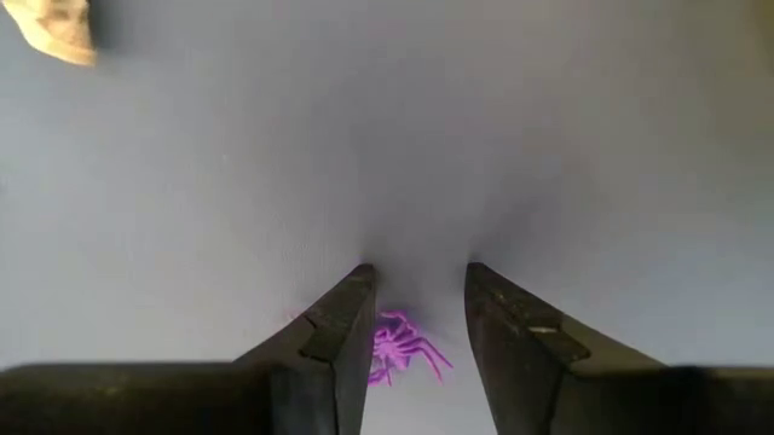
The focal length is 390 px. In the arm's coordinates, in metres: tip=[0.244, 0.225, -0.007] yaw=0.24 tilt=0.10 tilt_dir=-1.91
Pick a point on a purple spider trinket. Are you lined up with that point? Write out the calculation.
Purple spider trinket: at (399, 346)
Where the gripper would land: (422, 284)
Gap right in the image ≈ -0.005 m
Gap up in the image ≈ -0.016 m
Image right, in the arm's axes = (cos(yaw), sin(yaw)) = (cos(0.24), sin(0.24)) = (0.971, 0.238)
Image up, in the arm's axes = (-sin(yaw), cos(yaw)) = (-0.238, 0.971)
Move = gap right * image right + gap up * image up = -0.005 * (0.971, 0.238) + (-0.016) * (-0.238, 0.971) = (-0.001, -0.017) m
Goal = tip + move = (0.244, 0.225) + (-0.001, -0.017) = (0.243, 0.208) m
Length of the move = sqrt((-0.001)^2 + (-0.017)^2) = 0.017 m
Lined up (within 0.02 m)? 0.017 < 0.02, so yes
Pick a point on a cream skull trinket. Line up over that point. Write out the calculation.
Cream skull trinket: at (55, 30)
Where the gripper would land: (422, 284)
Gap right in the image ≈ -0.074 m
Gap up in the image ≈ 0.064 m
Image right, in the arm's axes = (cos(yaw), sin(yaw)) = (cos(0.24), sin(0.24)) = (0.971, 0.238)
Image up, in the arm's axes = (-sin(yaw), cos(yaw)) = (-0.238, 0.971)
Move = gap right * image right + gap up * image up = -0.074 * (0.971, 0.238) + 0.064 * (-0.238, 0.971) = (-0.087, 0.045) m
Goal = tip + move = (0.244, 0.225) + (-0.087, 0.045) = (0.157, 0.270) m
Length of the move = sqrt((-0.087)^2 + 0.045^2) = 0.098 m
Lined up already (within 0.02 m)? 0.098 >= 0.02, so no
